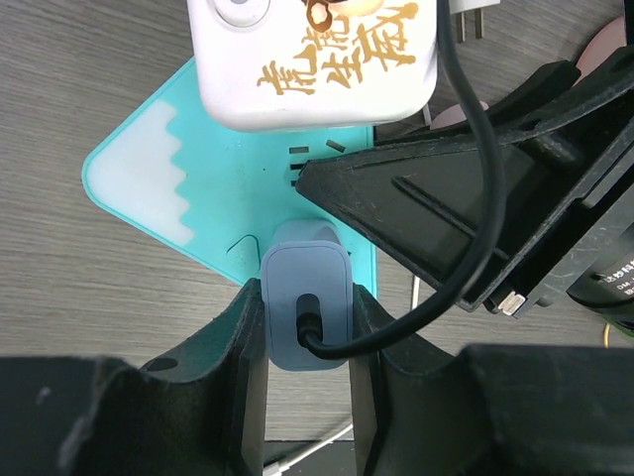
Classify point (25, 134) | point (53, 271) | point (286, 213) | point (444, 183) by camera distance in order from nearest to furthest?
1. point (444, 183)
2. point (286, 213)
3. point (25, 134)
4. point (53, 271)

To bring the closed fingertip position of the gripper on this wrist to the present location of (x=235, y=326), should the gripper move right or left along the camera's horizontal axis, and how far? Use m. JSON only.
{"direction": "left", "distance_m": 0.017}

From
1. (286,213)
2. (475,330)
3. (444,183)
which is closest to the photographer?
(444,183)

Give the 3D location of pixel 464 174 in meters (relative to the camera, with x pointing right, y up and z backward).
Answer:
(0.052, 0.023, -0.138)

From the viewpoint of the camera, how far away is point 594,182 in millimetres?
123

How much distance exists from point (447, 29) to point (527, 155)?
0.064 metres

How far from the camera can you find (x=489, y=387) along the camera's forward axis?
3.3 centimetres

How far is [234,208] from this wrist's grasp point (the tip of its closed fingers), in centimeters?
4.5

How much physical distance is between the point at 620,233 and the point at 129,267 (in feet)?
0.789

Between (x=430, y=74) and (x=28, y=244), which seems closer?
(x=430, y=74)

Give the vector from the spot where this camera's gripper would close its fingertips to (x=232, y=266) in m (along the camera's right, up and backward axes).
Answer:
(-0.034, 0.007, -0.020)

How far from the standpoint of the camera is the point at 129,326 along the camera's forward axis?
0.246 metres

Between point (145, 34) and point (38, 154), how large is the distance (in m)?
0.084

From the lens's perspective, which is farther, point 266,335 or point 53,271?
point 53,271

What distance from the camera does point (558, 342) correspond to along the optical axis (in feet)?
1.186

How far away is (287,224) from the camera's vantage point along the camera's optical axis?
14.8 cm

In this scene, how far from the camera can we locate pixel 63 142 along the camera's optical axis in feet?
0.665

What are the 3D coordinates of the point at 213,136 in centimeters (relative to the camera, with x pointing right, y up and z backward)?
(-4.0, 3.9, -14.7)

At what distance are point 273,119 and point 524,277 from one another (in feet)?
0.355

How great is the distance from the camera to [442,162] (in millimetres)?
138

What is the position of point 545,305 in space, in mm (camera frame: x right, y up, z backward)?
(83, -24, -141)

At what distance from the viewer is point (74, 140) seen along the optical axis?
0.669 ft

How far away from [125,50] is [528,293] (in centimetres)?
21.7

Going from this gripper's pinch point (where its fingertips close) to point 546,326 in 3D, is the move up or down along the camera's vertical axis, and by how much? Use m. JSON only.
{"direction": "down", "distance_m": 0.060}

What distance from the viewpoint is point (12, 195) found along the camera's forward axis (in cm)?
20.5

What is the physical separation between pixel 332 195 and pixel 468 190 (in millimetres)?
49
